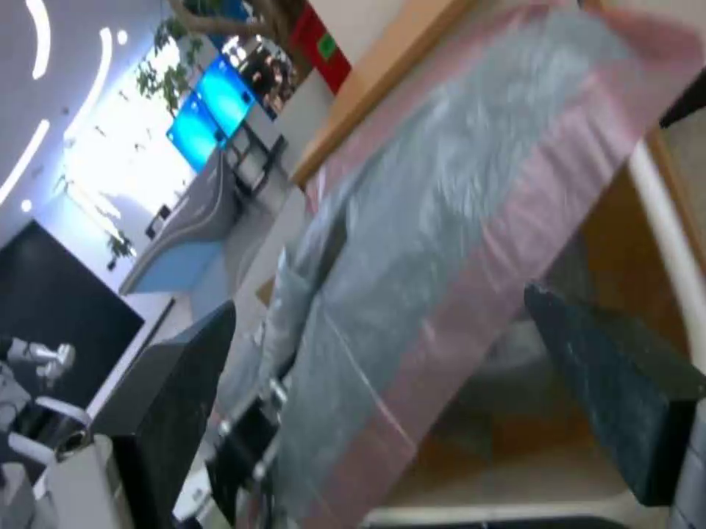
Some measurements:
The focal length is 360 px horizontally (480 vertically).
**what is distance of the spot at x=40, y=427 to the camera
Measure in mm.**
2279 mm

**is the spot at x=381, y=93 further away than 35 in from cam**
Nope

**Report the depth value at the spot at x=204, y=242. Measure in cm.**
575.1 cm

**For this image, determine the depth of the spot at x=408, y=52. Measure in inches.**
15.3 in

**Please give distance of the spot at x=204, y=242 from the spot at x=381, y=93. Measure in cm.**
584.5 cm

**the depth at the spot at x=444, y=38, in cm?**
37.6 cm

